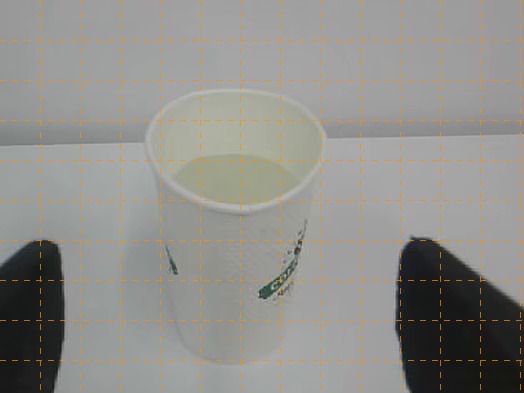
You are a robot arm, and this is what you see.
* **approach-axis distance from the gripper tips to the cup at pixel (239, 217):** 10.8 cm.
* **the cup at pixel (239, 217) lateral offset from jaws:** 0.5 cm to the right.
